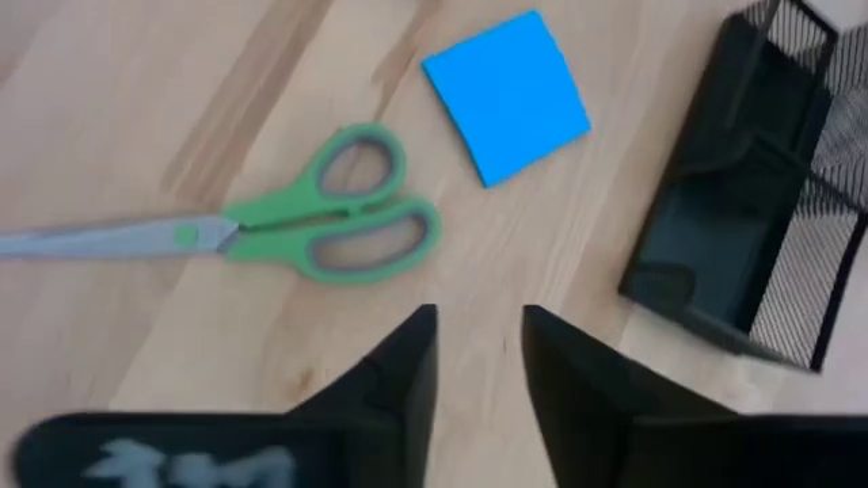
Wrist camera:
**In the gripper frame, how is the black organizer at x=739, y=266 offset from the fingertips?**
The fingertips will meet the black organizer at x=739, y=266 after a gripper-frame move of 19.3 cm to the right, 5.9 cm down and 17.2 cm forward.

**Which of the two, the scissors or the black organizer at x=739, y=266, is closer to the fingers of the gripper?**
Looking at the scissors and the black organizer at x=739, y=266, the one closer to the robot's fingers is the scissors.

